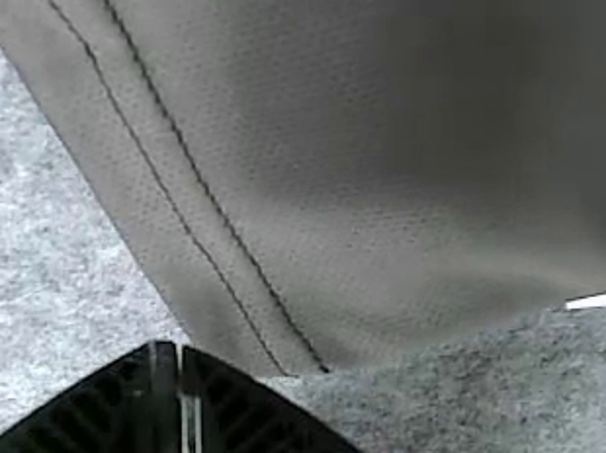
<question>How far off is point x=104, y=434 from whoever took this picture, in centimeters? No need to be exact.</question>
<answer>About 11 cm from the camera.</answer>
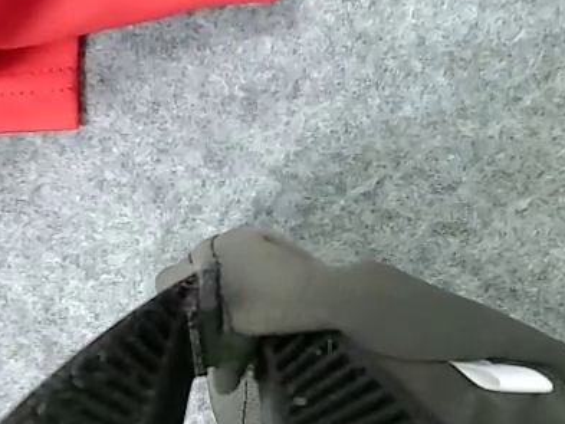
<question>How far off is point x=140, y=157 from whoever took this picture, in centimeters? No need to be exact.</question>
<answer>About 19 cm from the camera.</answer>
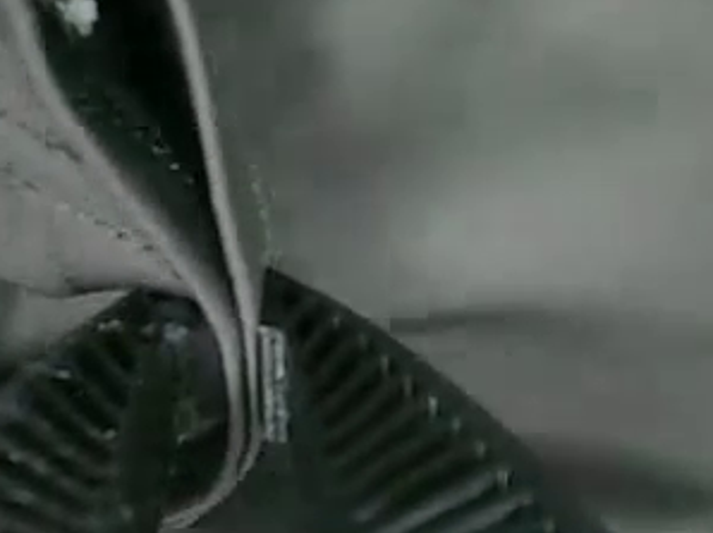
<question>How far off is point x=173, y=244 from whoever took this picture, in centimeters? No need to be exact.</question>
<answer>About 13 cm from the camera.</answer>
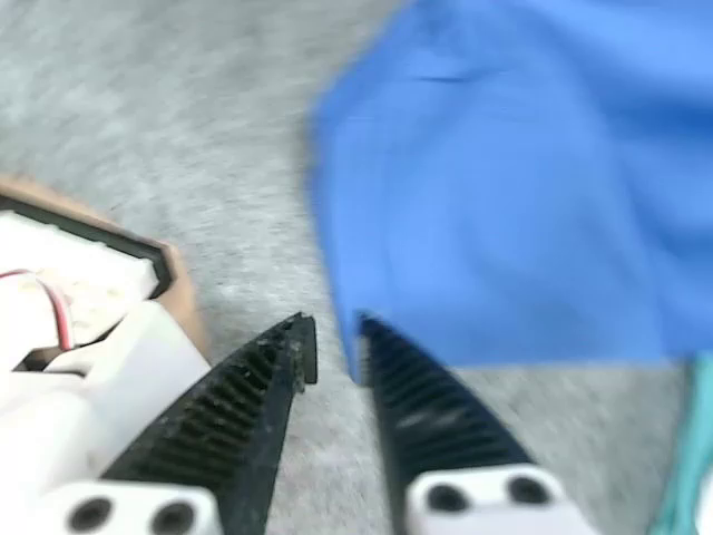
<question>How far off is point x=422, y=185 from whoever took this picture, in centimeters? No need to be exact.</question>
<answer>About 16 cm from the camera.</answer>
